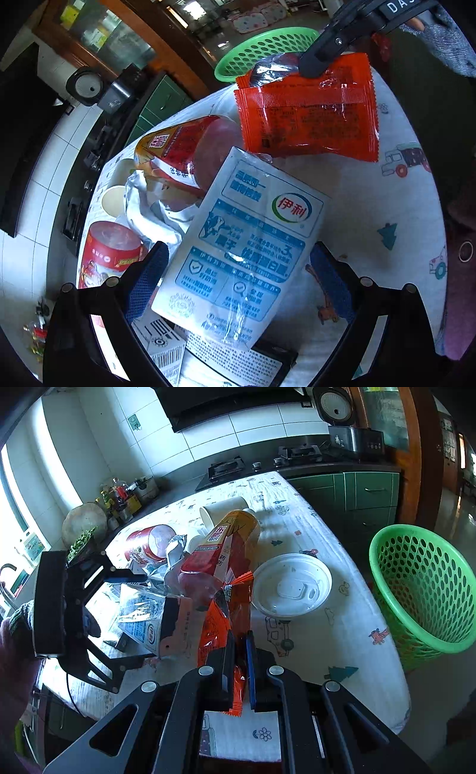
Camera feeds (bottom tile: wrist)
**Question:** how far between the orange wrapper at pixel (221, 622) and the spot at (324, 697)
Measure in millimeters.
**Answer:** 83

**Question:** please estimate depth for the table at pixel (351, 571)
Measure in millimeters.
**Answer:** 199

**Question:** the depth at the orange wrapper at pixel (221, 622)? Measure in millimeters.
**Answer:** 125

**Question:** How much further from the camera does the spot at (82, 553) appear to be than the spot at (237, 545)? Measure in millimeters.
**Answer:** 423

